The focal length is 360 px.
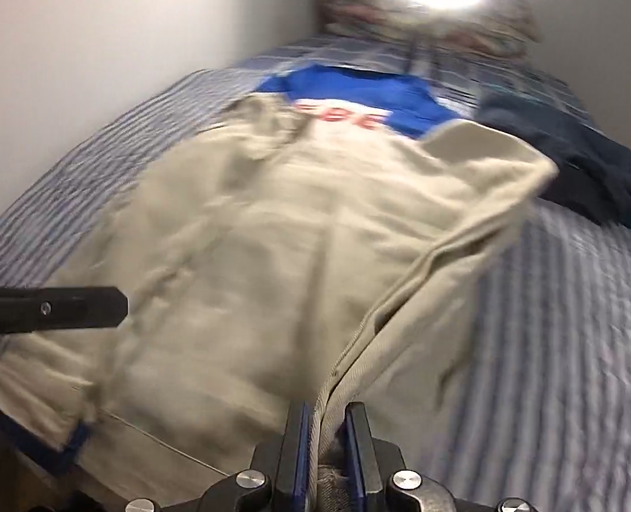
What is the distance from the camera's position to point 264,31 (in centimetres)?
89.9

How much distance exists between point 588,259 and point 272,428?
362 millimetres

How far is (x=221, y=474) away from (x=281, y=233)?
197 mm

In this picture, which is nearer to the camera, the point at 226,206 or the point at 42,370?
the point at 42,370

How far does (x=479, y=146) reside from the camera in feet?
1.275

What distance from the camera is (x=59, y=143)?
1.560 feet

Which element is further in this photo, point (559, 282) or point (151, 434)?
point (559, 282)

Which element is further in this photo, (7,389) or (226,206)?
(226,206)

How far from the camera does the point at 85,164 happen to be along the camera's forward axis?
0.441 m

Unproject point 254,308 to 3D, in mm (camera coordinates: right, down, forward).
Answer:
(-45, 38, 261)

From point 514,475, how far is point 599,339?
0.162 m

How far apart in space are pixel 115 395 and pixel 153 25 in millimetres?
736

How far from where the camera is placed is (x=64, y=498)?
0.508 ft

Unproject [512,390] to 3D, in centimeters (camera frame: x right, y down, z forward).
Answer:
(14.3, 9.1, 21.8)

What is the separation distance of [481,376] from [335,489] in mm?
185

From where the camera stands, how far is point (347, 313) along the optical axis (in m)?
0.252

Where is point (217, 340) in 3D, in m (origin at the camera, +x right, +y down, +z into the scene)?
(-0.069, 0.058, 0.242)

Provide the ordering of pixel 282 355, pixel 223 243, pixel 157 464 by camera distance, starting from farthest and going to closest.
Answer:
pixel 223 243 > pixel 282 355 > pixel 157 464

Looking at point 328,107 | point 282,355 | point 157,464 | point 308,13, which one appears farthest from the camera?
point 308,13

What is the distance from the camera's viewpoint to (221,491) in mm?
62

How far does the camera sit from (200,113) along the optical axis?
0.533 m

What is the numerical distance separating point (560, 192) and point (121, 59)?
0.762m

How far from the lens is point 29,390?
18.6 cm
